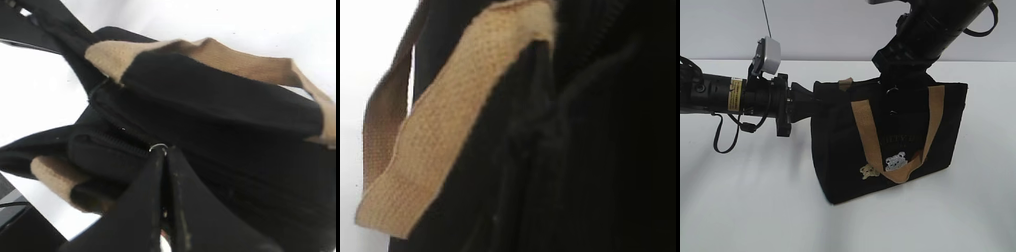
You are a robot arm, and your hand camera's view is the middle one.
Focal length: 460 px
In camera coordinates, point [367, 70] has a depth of 471 mm.
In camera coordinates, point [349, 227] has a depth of 300 mm.
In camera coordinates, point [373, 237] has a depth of 292 mm.
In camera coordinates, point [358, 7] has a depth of 611 mm.
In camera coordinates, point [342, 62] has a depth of 485 mm.
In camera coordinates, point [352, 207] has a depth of 315 mm.
